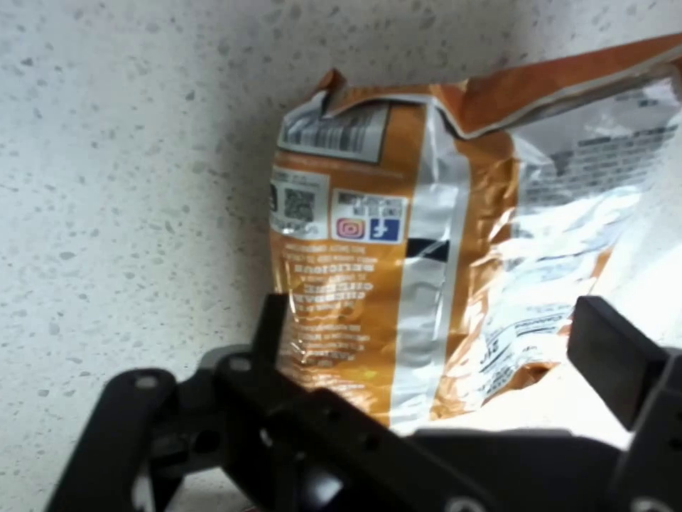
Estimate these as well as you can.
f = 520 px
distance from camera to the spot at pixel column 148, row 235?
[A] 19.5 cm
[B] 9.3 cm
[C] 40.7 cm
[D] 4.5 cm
A
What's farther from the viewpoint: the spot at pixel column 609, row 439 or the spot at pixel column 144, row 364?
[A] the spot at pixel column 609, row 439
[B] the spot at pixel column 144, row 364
A
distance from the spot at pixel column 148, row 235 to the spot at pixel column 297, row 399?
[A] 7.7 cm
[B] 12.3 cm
B
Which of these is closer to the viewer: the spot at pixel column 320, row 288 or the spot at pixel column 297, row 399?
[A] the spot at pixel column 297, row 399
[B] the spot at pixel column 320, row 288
A
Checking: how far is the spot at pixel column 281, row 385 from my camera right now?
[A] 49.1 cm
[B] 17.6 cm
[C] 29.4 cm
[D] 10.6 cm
D
